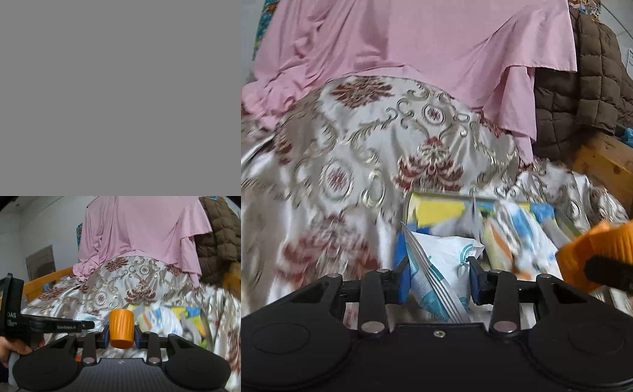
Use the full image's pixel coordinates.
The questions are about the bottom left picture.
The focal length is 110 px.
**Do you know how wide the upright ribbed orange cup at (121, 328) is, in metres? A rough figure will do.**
0.03 metres

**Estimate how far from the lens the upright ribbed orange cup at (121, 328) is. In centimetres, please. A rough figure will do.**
Maybe 12 centimetres.

